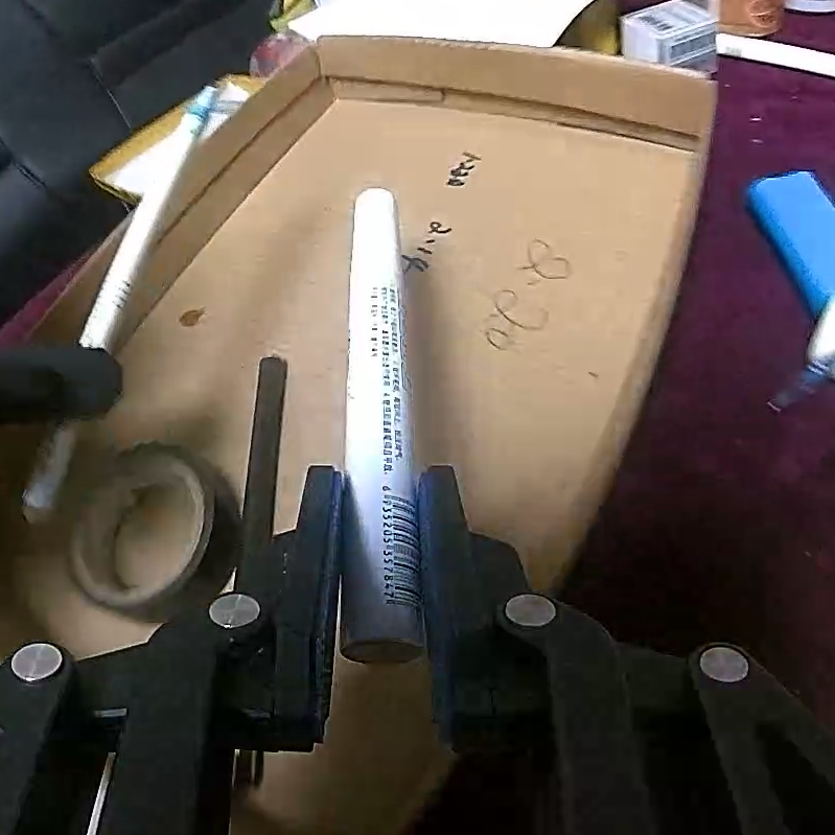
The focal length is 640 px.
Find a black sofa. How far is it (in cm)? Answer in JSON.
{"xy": [0, 122], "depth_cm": 86.9}
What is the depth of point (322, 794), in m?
0.134
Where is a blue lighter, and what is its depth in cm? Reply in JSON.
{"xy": [815, 237], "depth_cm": 19.5}
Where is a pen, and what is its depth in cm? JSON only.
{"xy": [146, 237], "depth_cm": 19.1}
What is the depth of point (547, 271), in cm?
22.1
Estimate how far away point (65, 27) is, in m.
0.907
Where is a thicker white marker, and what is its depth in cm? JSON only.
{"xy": [381, 342], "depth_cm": 15.3}
